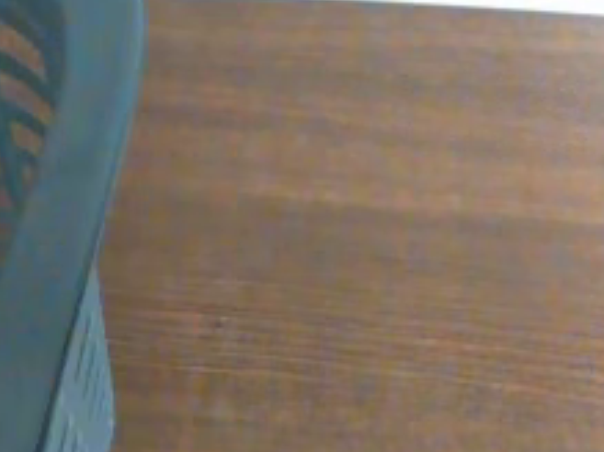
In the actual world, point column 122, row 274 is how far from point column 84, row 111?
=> 302 mm
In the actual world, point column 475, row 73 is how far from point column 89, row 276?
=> 408 mm
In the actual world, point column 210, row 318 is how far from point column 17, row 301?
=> 306 mm
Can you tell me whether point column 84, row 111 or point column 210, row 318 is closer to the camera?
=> point column 84, row 111
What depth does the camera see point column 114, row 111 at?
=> 193 mm
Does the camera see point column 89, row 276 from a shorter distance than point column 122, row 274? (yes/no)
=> yes
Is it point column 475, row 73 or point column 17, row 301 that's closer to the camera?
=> point column 17, row 301
